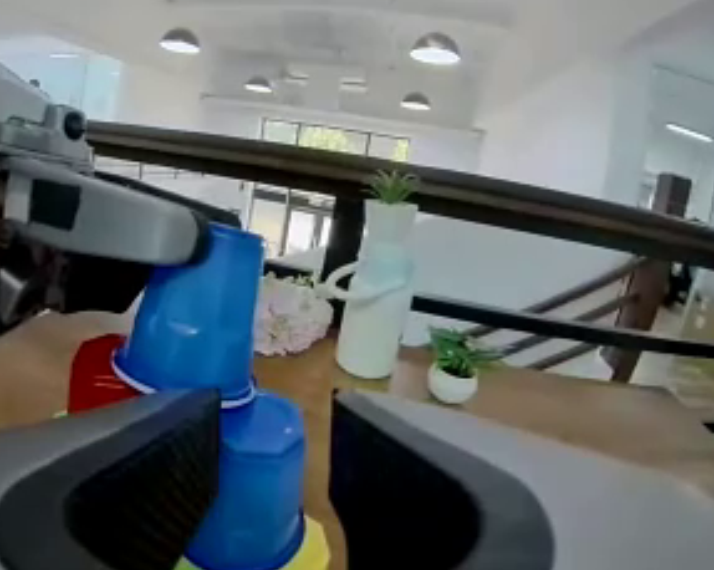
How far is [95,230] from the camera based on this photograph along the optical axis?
5.00 inches

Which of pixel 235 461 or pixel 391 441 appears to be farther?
pixel 235 461

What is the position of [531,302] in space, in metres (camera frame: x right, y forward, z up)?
(1.012, 2.207, -0.121)

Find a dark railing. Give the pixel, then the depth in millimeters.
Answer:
(603, 235), 628 millimeters

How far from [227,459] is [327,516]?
19.3 centimetres

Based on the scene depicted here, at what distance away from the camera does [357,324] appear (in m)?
0.494

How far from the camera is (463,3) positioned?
383.8 cm

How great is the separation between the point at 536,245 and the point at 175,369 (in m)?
2.337

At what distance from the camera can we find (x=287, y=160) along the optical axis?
622 millimetres

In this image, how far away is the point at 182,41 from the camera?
4.181m

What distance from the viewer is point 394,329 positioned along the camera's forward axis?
0.497m

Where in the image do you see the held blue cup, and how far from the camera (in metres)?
(200, 307), 0.149 metres

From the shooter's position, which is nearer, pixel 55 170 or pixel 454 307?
pixel 55 170

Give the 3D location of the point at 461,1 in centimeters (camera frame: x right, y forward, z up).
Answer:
(143.3, 379.6, 330.9)

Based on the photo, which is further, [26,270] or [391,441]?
[26,270]

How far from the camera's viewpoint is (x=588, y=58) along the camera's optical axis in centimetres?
278.3

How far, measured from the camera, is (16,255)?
0.146 metres

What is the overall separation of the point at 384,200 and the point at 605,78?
10.754 ft

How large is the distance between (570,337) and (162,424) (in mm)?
767

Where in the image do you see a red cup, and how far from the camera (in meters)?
(98, 374), 0.160 meters
